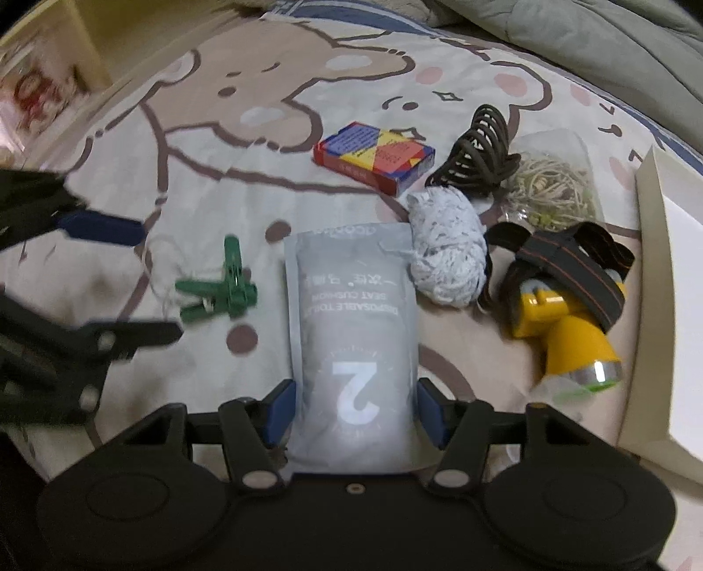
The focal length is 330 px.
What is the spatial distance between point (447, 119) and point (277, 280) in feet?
0.786

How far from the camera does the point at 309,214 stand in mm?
231

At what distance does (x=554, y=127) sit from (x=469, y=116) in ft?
0.336

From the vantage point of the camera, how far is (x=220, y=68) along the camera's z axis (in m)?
0.348

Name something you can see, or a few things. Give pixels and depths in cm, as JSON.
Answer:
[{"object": "yellow headlamp", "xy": [571, 330], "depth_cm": 15.4}, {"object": "grey pouch", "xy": [352, 334], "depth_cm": 14.0}]

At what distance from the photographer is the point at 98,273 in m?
0.216

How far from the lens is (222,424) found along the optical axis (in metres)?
0.078

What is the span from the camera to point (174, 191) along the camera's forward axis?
0.839 feet

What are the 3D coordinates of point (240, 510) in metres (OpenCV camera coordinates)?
(-0.021, 0.036, 0.047)

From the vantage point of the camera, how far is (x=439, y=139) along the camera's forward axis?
27.4 cm

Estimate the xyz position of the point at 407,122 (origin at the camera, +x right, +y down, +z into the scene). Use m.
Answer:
(0.049, -0.182, 0.288)

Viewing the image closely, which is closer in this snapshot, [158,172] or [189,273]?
[189,273]

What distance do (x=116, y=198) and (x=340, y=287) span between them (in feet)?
0.906

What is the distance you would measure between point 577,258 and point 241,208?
0.236 m

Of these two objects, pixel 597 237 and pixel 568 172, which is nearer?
pixel 597 237

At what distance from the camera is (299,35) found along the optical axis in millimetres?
387

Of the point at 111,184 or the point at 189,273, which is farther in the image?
the point at 111,184

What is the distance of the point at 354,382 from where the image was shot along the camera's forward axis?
0.131m
